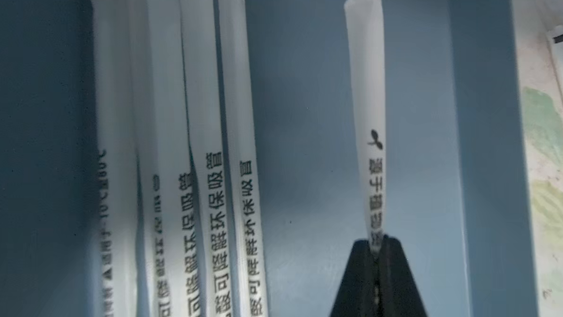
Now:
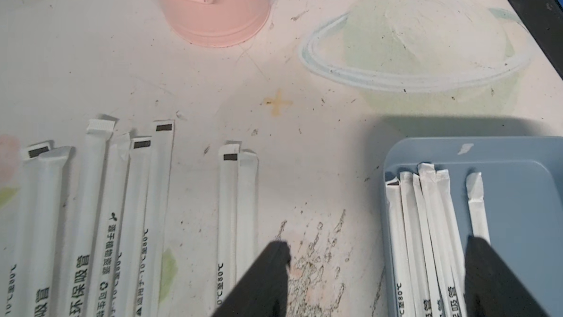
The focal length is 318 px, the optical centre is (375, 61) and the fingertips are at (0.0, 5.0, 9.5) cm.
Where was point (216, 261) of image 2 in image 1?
out of view
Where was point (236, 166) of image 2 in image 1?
out of view
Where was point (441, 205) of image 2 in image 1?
[214, 19]
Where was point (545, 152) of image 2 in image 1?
out of view
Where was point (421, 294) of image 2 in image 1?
[149, 165]
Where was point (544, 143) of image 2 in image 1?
out of view
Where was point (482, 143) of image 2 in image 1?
out of view
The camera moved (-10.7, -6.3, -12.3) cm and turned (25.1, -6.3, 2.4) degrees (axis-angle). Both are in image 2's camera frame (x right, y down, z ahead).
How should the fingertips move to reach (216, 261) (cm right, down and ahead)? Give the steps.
In image 1: out of view, so can't triangulate
Estimated depth ≈ 21.6 cm
Right of the camera ≈ -10.8 cm
Down from the camera ≈ 12.6 cm
Offset = (right, down, depth) - fingertips = (-10.8, 12.6, 21.6) - (0.0, 5.0, 9.5) = (-10.8, 7.6, 12.1) cm
Between the fingers? no
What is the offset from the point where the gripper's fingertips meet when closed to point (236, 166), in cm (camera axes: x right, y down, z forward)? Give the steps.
In image 1: out of view, so can't triangulate
Estimated depth ≈ 23.9 cm
Right of the camera ≈ -10.4 cm
Down from the camera ≈ 7.3 cm
Offset = (right, down, depth) - fingertips = (-10.4, 7.3, 23.9) - (0.0, 5.0, 9.5) = (-10.4, 2.3, 14.4) cm
Between the fingers? no
